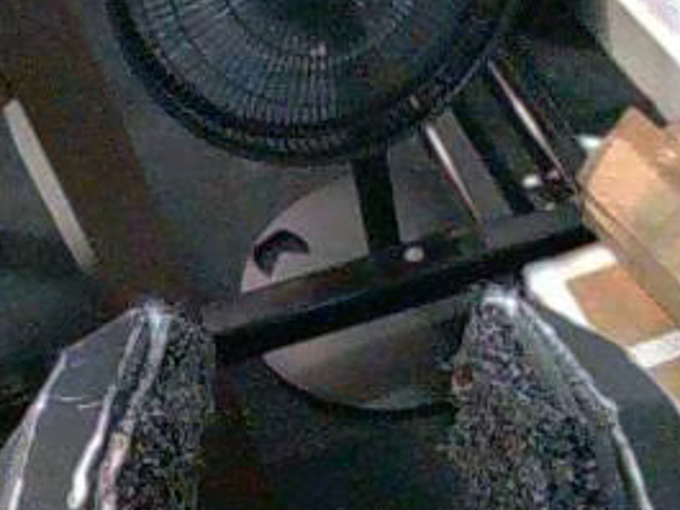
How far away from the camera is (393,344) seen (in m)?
1.089

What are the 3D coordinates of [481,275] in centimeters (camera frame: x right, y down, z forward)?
(13.0, 1.9, 100.5)

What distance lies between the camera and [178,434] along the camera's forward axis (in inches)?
3.81

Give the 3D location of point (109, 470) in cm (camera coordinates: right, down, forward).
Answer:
(-1.7, 1.6, 7.9)

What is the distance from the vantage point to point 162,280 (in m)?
0.578

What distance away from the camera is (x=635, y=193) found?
2.966ft

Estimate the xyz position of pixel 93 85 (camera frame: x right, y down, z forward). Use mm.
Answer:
(-114, -79, 481)

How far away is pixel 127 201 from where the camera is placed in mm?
530

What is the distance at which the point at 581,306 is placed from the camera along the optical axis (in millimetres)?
931

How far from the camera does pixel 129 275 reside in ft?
1.836

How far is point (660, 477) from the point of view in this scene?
0.266ft

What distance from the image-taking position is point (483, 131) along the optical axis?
1166 millimetres

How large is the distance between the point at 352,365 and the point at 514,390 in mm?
995

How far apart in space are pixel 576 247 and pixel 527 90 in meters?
0.205
